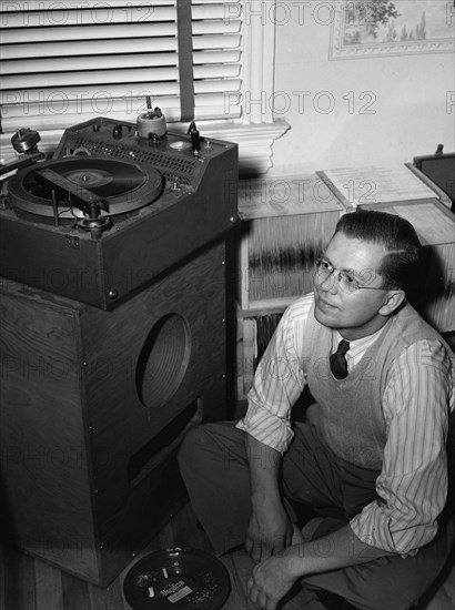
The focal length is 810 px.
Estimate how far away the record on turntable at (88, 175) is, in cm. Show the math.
Opposite edges: (7, 191), (164, 182)
Real span ≈ 33.7 cm
Apparent span = sqrt((164 - 7)^2 + (191 - 182)^2) = 157 px
Depth = focal length * real span / apparent span = 810 * 33.7 / 157 = 173.9 cm
